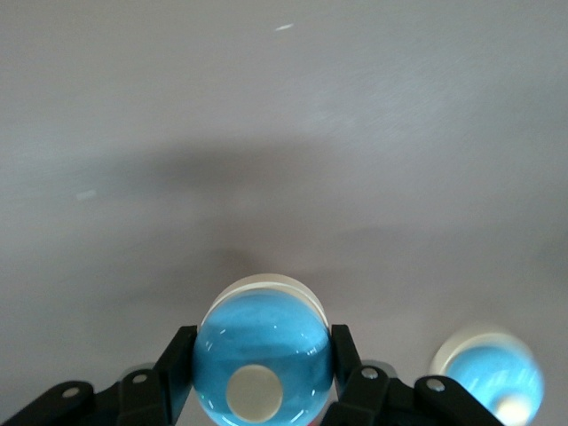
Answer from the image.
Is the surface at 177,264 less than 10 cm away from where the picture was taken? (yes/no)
No.
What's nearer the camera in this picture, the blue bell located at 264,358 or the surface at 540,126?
The blue bell located at 264,358.
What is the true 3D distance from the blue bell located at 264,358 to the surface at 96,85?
19.4 cm.
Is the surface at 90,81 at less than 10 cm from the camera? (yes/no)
No.
